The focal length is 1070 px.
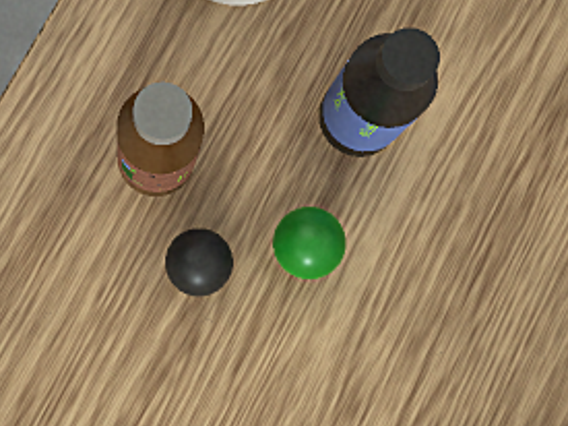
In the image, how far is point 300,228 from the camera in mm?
610

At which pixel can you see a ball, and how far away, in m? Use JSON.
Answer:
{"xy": [199, 261], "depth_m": 0.599}

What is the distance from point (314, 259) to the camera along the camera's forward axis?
1.999ft

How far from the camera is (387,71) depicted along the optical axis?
547 mm

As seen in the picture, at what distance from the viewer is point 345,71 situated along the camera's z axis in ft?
1.926

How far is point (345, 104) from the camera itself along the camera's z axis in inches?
23.48

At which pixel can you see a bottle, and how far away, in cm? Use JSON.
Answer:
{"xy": [381, 92], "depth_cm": 56.6}

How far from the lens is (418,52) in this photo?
0.551 metres
